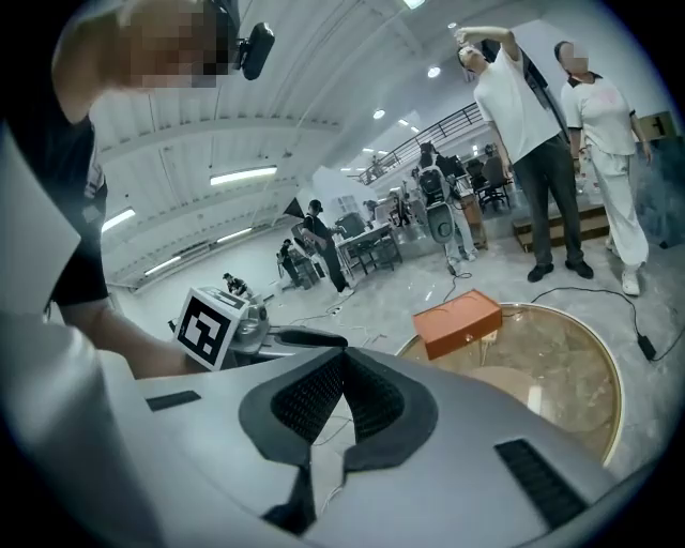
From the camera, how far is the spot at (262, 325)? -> Roughly 17.5 centimetres.
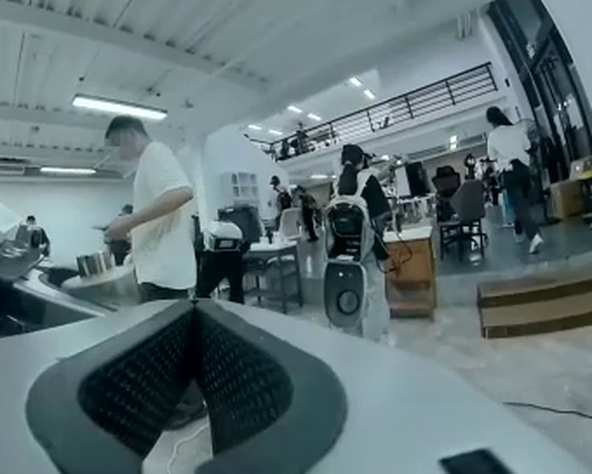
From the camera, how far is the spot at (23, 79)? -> Roughly 138.2 centimetres.
